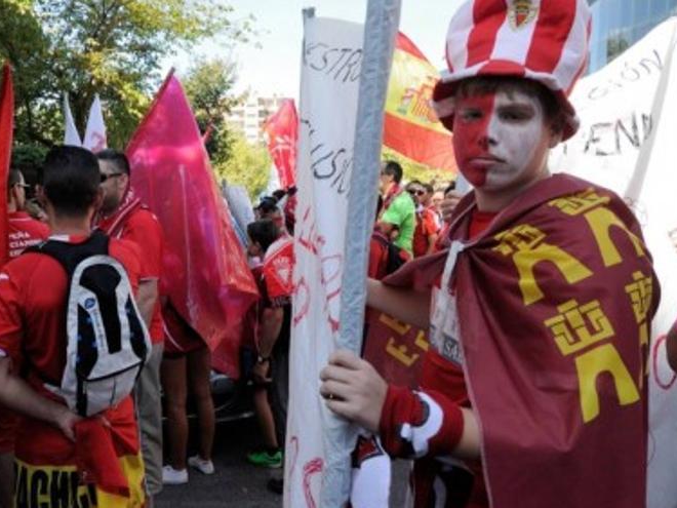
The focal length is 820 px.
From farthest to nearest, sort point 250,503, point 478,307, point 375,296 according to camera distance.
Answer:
point 250,503 > point 375,296 > point 478,307

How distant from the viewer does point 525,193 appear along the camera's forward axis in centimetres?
190

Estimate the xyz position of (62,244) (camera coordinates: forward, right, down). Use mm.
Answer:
(2915, -1001, -33)

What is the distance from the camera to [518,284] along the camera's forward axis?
5.60 feet

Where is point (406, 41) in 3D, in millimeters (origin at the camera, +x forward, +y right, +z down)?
(5193, 429, -1341)

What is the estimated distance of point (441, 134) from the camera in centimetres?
491

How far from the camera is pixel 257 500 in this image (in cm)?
534

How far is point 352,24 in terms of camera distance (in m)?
3.20

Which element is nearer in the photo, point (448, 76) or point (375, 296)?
point (448, 76)

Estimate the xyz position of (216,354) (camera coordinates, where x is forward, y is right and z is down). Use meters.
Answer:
(5.48, -0.82, 0.68)

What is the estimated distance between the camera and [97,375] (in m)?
2.77

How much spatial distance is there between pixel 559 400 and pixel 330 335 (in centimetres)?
137

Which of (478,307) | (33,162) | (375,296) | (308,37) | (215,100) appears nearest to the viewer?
(478,307)

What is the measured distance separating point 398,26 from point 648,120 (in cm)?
229

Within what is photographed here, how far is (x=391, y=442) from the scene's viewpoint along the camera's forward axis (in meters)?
1.64

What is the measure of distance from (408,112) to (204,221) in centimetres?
145

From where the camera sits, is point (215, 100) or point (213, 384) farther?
point (215, 100)

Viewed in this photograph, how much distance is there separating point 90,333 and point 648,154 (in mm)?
2325

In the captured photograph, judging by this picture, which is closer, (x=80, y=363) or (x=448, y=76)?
(x=448, y=76)

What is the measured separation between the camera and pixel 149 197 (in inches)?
206

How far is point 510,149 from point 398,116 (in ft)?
10.4

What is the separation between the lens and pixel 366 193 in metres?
1.50

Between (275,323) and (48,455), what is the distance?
257 cm
